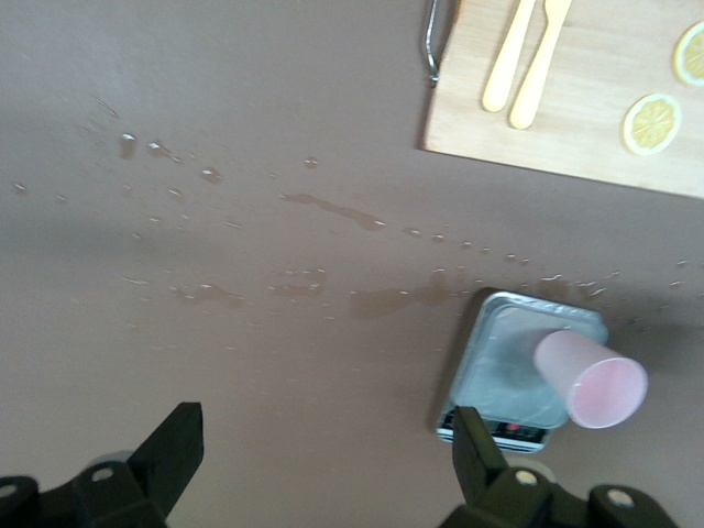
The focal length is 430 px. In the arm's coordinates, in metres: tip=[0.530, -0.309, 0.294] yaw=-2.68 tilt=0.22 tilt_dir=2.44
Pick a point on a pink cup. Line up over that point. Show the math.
Pink cup: at (600, 384)
Spot straight below the gripper: (319, 246)
Gap right in the image ≈ 0.253 m
Gap up in the image ≈ -0.115 m
Image right, in the arm's axes = (cos(yaw), sin(yaw)) = (cos(-2.68), sin(-2.68)) = (-0.895, -0.445)
Image up, in the arm's axes = (-sin(yaw), cos(yaw)) = (0.445, -0.895)
Move = gap right × image right + gap up × image up = 0.253 × (-0.895, -0.445) + (-0.115) × (0.445, -0.895) = (-0.278, -0.010) m
New position = tip + move = (0.530, -0.309) + (-0.278, -0.010) = (0.252, -0.319) m
Distance to move = √((-0.278)² + (-0.010)²) = 0.278 m
Lined up before the move (within 0.02 m)? 0.278 ≥ 0.02, so no
